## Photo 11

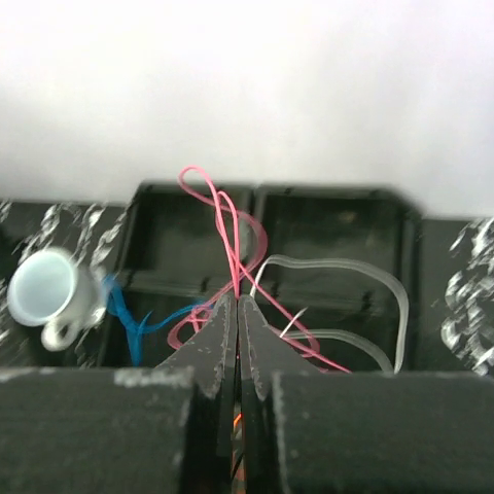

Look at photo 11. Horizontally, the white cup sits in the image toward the left.
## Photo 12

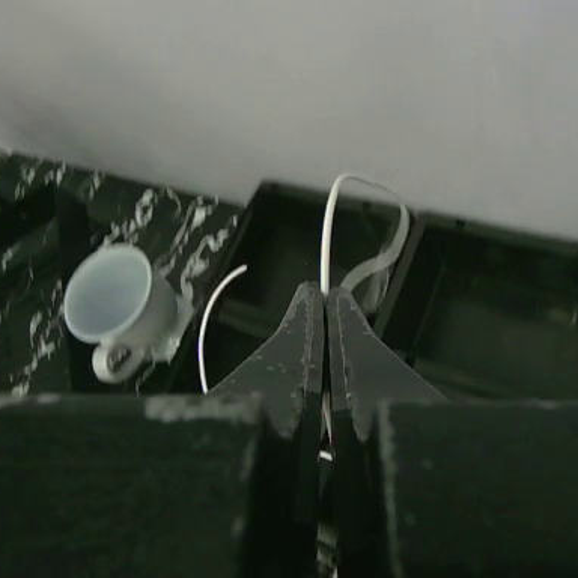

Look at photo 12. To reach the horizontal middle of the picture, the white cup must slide right.
